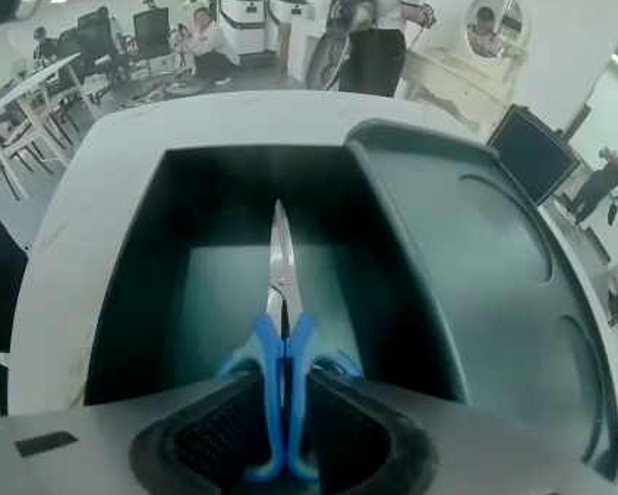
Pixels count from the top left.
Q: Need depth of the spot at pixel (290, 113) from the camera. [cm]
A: 29.8 centimetres, roughly.
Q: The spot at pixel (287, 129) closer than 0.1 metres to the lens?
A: no
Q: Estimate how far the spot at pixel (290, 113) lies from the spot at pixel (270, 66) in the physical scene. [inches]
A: Somewhere around 128.9 inches.
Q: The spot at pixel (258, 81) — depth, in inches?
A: 89.6 inches from the camera.
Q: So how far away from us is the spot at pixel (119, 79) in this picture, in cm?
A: I'd say 152.7 centimetres.
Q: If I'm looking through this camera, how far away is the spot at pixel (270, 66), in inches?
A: Estimated at 101.0 inches.
